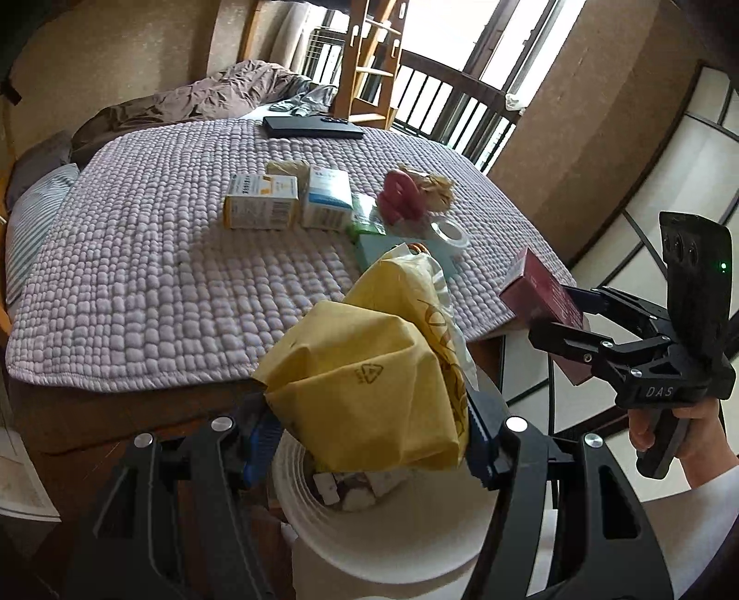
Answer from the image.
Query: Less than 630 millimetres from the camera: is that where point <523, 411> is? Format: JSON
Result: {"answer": false}
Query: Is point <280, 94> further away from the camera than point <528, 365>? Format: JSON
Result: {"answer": true}
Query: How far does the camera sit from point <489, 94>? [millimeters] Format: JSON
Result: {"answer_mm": 1307}
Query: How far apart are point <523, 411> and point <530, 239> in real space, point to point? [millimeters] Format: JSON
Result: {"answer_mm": 788}
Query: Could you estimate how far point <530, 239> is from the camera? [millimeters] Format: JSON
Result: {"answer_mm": 396}
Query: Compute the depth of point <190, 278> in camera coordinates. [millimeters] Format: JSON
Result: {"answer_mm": 178}
